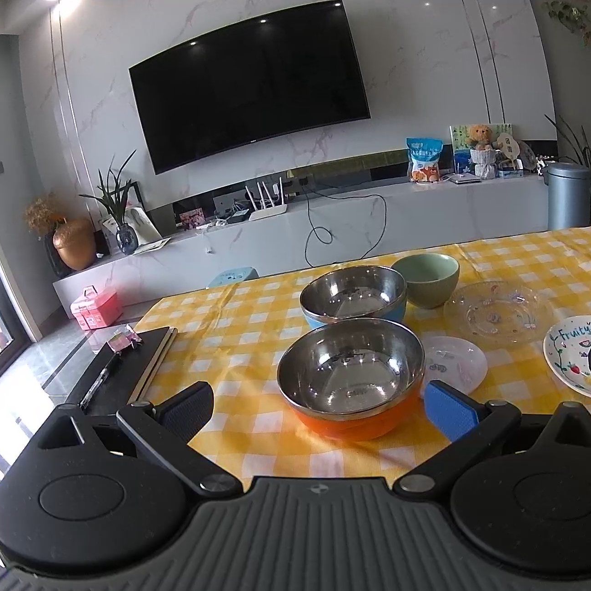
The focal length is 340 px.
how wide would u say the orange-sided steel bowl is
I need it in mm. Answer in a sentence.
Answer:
The real-world width of the orange-sided steel bowl is close to 122 mm.
